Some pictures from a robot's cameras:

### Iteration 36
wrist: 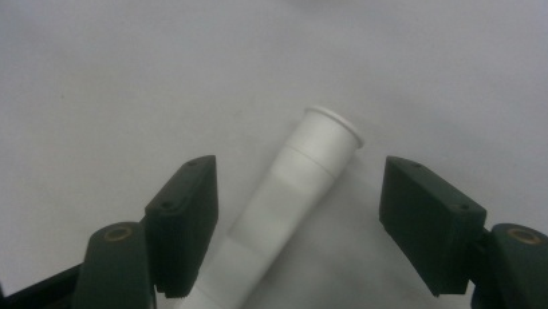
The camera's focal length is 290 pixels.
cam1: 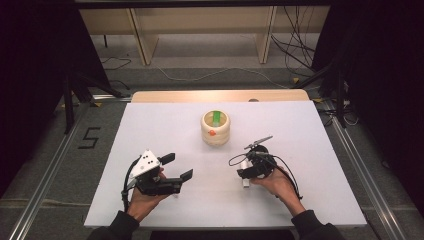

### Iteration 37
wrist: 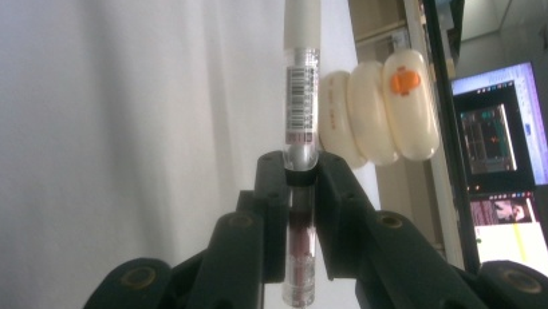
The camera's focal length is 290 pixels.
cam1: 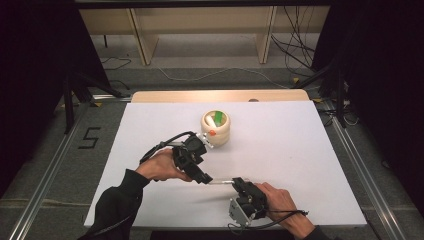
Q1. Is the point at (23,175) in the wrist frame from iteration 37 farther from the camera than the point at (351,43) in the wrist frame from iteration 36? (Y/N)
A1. N

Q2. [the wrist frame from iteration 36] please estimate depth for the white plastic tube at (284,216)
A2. 10.0 cm

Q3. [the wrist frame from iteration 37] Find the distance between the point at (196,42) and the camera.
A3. 15.6 cm

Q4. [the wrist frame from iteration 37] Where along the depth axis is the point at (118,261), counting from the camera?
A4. 10.4 cm

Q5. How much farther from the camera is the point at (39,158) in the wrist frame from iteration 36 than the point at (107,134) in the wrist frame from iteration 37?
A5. 3.1 cm

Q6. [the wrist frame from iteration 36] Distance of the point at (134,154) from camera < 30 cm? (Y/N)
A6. Y

